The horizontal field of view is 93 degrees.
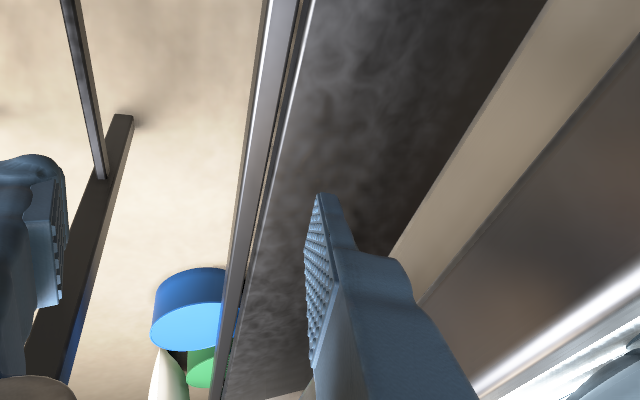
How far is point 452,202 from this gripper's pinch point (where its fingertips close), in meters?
0.105

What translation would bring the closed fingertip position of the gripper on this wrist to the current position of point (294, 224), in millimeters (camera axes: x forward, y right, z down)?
(722, -68, 60)

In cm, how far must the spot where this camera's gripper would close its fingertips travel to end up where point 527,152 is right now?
11.6

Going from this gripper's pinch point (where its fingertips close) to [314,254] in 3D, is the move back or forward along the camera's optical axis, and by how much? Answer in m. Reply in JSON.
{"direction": "back", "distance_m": 0.033}

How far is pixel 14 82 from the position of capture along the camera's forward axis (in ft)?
2.516

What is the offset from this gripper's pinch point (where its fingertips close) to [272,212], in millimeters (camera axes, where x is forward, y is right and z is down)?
(664, -121, 23)

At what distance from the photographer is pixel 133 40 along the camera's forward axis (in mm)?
784

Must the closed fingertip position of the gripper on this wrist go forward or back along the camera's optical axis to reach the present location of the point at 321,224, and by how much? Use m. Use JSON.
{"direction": "back", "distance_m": 0.034}

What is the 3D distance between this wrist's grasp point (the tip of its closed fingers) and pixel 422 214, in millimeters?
110

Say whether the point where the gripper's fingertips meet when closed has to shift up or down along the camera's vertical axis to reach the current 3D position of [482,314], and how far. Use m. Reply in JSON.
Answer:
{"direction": "down", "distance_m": 0.037}

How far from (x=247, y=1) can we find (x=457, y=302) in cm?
91.4

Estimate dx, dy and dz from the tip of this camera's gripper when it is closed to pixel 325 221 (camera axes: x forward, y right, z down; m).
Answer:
(-0.033, 0.007, -0.003)

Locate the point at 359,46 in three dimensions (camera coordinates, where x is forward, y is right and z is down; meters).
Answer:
(0.586, 0.076, -0.297)

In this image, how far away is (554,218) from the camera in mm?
101

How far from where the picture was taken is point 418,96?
2.310ft

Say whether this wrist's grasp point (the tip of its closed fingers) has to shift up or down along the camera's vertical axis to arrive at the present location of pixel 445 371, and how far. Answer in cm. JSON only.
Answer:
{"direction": "down", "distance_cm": 2.1}

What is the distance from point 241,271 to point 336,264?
0.994 meters

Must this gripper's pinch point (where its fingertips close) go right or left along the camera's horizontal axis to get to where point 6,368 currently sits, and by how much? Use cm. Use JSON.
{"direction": "left", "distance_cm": 4.8}

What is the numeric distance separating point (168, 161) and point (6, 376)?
1102 millimetres

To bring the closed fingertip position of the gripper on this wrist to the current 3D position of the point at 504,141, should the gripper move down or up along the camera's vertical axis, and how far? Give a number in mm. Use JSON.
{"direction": "up", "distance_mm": 42}
